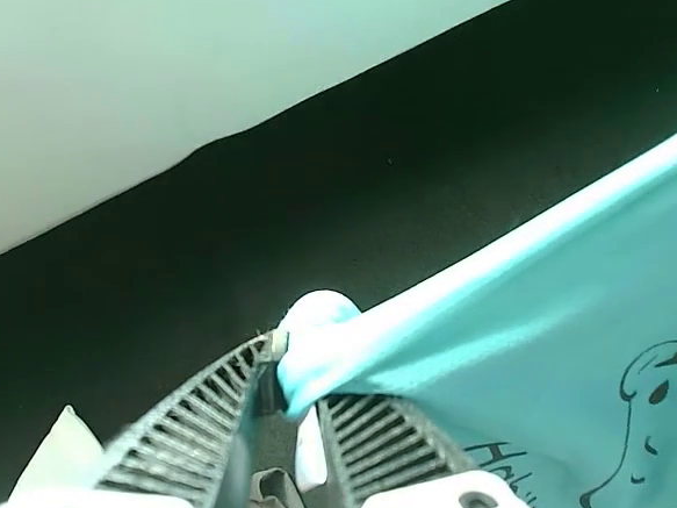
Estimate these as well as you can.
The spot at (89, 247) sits 16 in from the camera.
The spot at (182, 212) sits 15 in from the camera.
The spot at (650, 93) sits 12 in from the camera.
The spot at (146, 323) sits 14 in from the camera.
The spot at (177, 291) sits 14 in from the camera.
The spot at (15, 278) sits 16 in from the camera.
